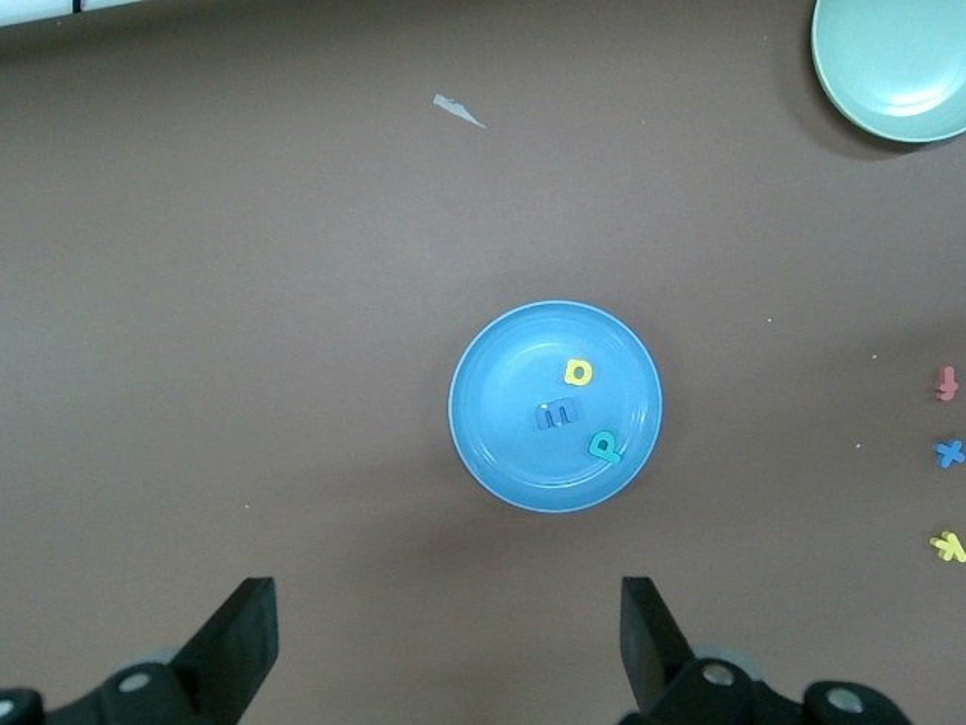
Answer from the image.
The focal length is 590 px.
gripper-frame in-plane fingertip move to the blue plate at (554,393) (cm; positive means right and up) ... +7.3, +0.5
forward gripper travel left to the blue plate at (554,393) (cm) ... 39.2
